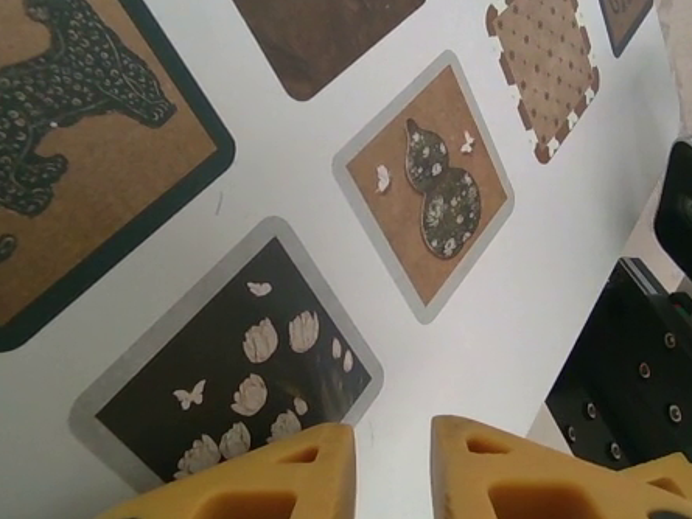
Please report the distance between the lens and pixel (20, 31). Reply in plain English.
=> Close to 6.5 cm.
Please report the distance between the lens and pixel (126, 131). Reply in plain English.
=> Close to 7.4 cm.
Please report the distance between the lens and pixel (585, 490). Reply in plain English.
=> Close to 6.9 cm.
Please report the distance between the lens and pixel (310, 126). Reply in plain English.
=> Close to 9.2 cm.
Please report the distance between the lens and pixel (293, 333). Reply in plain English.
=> Close to 9.3 cm.
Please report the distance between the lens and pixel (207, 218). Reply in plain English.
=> Close to 8.2 cm.
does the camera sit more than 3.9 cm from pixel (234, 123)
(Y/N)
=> Y
